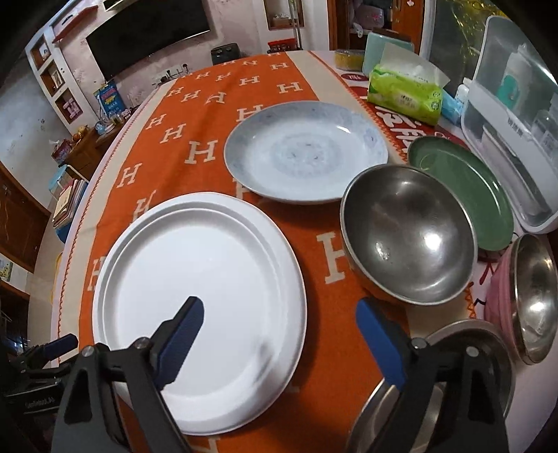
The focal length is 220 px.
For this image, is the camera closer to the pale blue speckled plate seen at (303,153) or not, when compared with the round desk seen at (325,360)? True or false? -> false
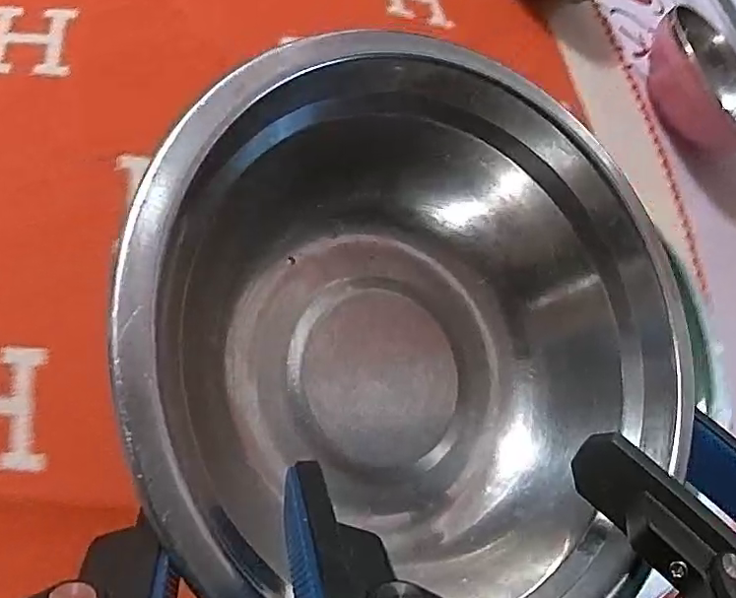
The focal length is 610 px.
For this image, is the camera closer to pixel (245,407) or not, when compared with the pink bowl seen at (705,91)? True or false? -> true
